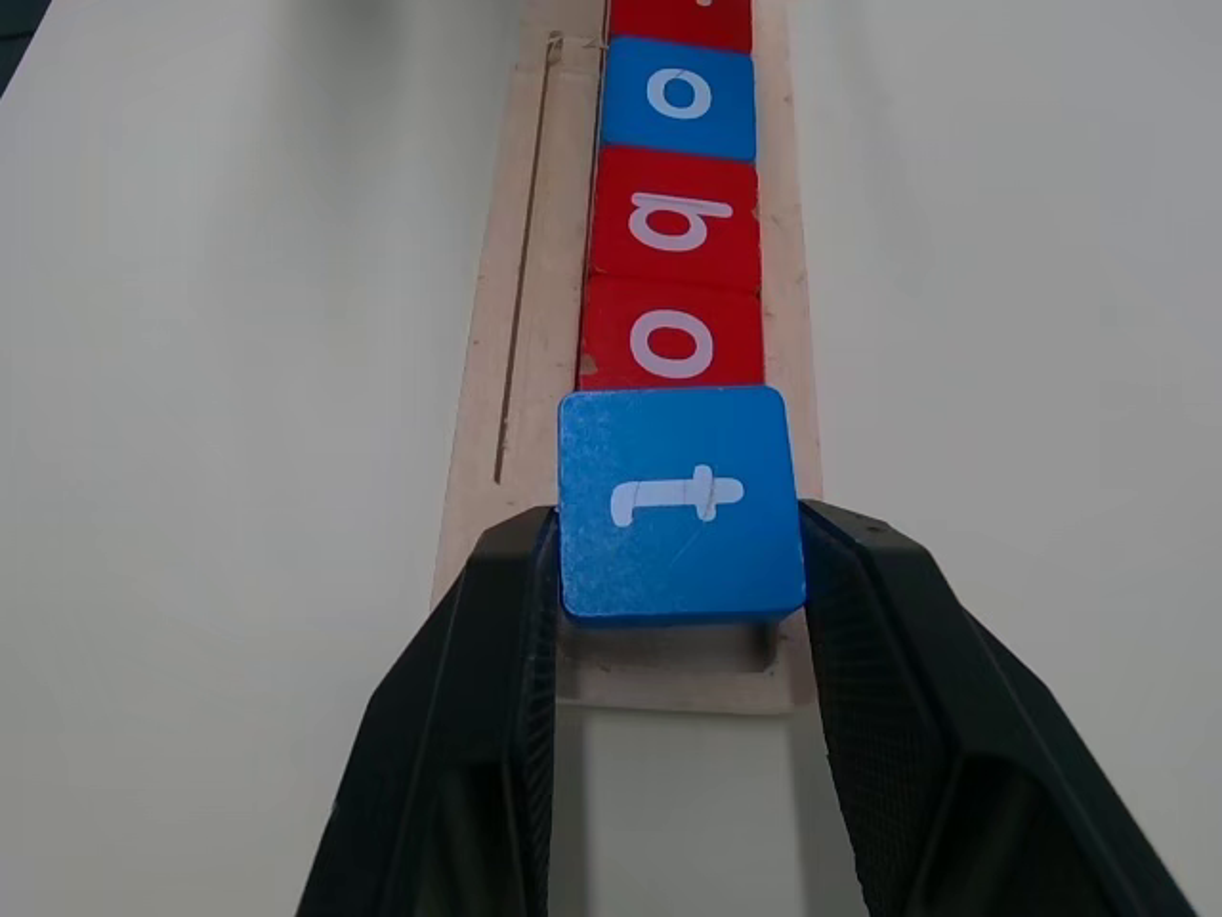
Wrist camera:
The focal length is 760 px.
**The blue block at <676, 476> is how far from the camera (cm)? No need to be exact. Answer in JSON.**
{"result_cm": 10}

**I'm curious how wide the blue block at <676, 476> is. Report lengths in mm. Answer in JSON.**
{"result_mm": 30}

